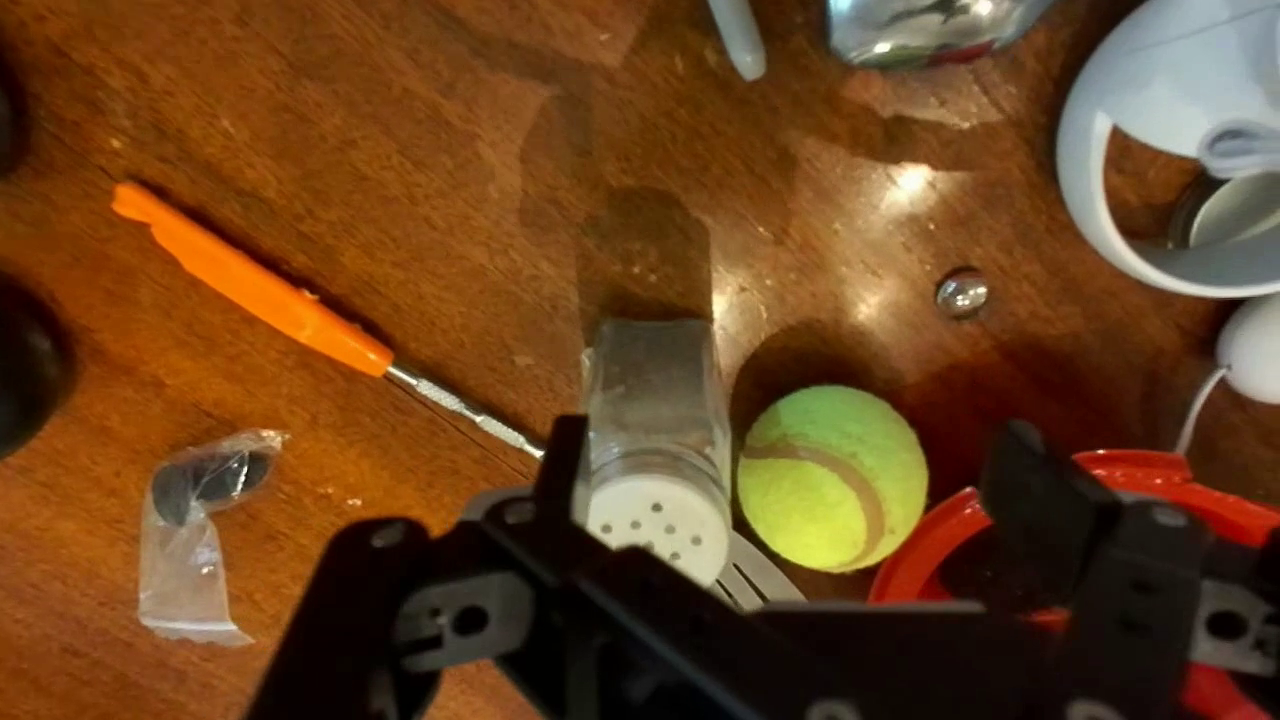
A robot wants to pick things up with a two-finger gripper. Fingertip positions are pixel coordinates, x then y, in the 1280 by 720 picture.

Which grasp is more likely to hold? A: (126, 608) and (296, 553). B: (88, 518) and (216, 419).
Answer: A

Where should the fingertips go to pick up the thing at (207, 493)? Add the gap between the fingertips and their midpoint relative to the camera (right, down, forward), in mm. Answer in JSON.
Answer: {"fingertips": [[129, 598], [258, 502]], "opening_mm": 79, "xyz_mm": [-176, 73, 285]}

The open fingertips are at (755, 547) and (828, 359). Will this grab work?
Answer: Yes

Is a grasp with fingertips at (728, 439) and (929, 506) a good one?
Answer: No

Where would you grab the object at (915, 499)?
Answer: [[742, 530], [926, 411]]

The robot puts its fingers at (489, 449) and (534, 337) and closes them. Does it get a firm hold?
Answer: No

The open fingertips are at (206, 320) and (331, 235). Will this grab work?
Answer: Yes

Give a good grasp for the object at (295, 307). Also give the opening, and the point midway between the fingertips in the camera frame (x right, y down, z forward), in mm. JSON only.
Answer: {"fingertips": [[320, 362], [363, 284]], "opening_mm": 38, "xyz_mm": [-111, -14, 268]}

